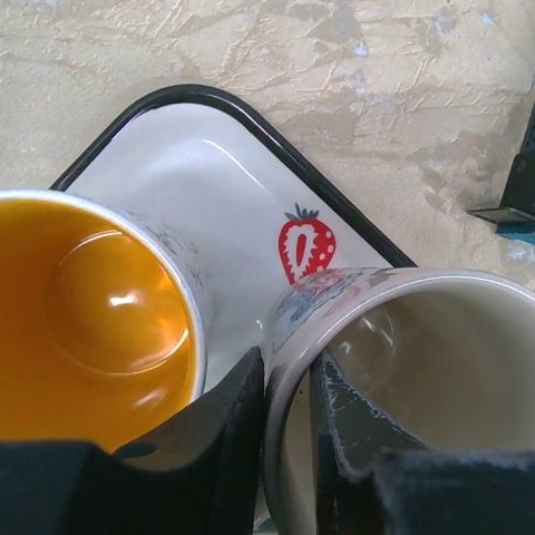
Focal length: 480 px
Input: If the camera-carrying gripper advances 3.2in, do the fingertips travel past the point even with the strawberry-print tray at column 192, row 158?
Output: no
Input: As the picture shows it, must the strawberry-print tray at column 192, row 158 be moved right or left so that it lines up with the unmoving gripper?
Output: right
